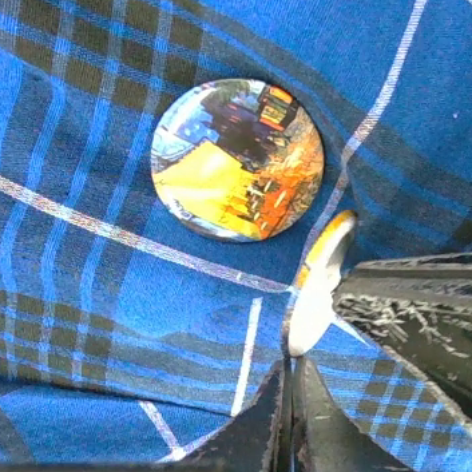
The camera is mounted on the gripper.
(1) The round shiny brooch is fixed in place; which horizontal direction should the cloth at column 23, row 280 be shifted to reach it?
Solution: right
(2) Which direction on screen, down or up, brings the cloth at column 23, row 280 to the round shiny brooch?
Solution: up
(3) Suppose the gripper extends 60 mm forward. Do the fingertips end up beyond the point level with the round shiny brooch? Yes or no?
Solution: Yes
